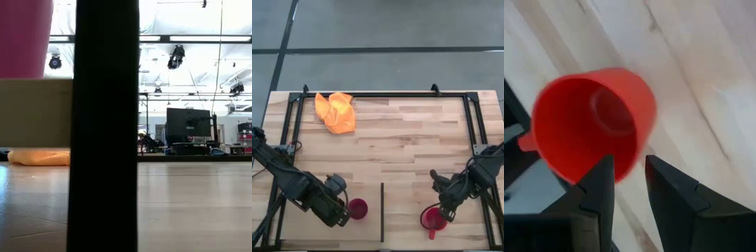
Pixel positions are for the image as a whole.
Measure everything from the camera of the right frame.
The mug @ (594, 122) has a depth from the camera of 0.245 m.
Of the point at (738, 51) and the point at (688, 206), the more remote from the camera is the point at (738, 51).
Looking through the camera, the point at (689, 204) is about 0.065 m away.
Looking at the point at (541, 119) and the point at (624, 29), what sits nearer the lens is the point at (541, 119).
From the viewpoint of this photo, the point at (634, 58) is 0.224 m away.
The point at (575, 98) lies at roughly 0.214 m from the camera.
